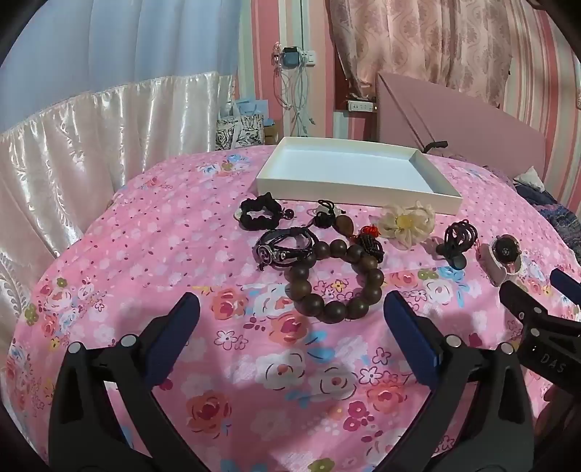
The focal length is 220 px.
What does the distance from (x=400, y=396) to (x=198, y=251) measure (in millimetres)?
246

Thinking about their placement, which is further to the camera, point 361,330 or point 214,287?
point 214,287

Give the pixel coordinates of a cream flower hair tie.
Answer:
[409, 222]

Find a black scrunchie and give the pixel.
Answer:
(260, 211)

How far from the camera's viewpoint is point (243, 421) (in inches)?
4.24

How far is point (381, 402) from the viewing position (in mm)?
112

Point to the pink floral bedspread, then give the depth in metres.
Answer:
(182, 236), 0.263 metres

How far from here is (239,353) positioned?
0.152 meters

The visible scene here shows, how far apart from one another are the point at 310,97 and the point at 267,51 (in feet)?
1.213

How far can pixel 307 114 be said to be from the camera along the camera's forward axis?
3.732 feet

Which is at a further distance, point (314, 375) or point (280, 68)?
point (280, 68)

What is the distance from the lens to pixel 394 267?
21.7 cm

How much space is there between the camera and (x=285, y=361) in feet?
0.480

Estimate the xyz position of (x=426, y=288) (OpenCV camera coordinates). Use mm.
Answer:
(135, 56, 189)

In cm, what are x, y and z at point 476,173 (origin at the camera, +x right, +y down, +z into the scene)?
(50.8, -16.0, 43.9)

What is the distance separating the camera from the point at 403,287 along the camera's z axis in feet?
0.638

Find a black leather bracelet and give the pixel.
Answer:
(285, 249)

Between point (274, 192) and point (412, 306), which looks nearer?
point (412, 306)

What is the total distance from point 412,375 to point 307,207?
9.81 inches

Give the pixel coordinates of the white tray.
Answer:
(349,182)

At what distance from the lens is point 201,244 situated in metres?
0.254

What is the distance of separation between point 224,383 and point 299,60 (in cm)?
129.7

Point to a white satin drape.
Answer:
(91, 145)
